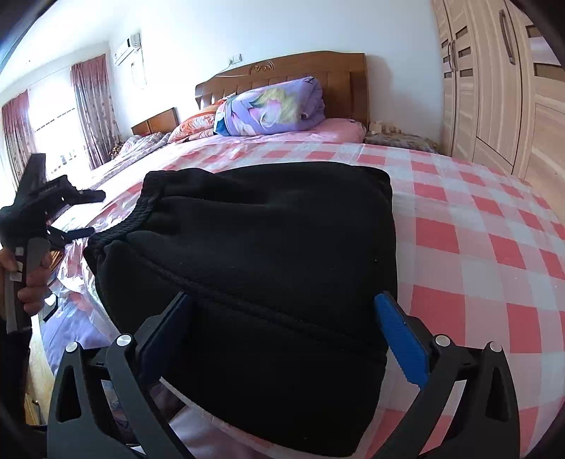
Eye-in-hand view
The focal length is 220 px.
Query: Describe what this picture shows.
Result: A dark garment is spread out on a bed with a red-and-white checked cover, with black grippers in view and a bedroom behind.
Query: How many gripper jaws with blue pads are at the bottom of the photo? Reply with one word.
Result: Two
Query: When you look at this picture and think about how far things are from the camera, which would you say is nearer, the black pants at column 261, row 254 or the purple rolled quilt at column 272, row 106?
Result: black pants
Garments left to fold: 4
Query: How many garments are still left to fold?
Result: 4 garments
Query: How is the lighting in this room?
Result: The room is brightly lit, with strong daylight coming through the window on the left.
Query: Identify whichever of the red-and-white checked sheet at column 459, row 247 and the wooden headboard at column 339, row 71 lies farther from the camera.
Result: wooden headboard
Query: Please verify whether the lens is less than 70cm from point column 224, row 136.
Result: no
